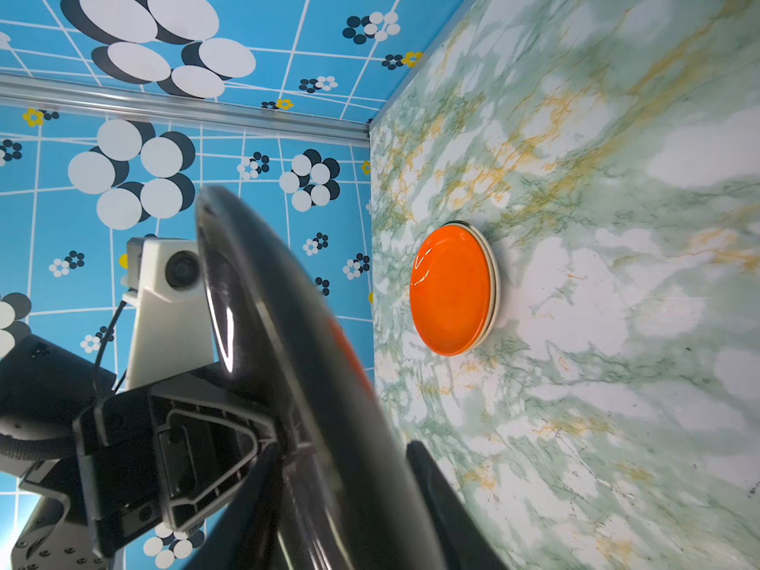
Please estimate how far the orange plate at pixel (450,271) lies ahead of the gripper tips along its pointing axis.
about 295 mm
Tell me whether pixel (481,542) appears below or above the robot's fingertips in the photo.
below
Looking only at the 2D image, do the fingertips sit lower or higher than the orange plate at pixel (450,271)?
lower
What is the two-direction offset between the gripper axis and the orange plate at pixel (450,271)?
right by 141 mm, down by 81 mm
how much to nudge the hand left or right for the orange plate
right by 141 mm
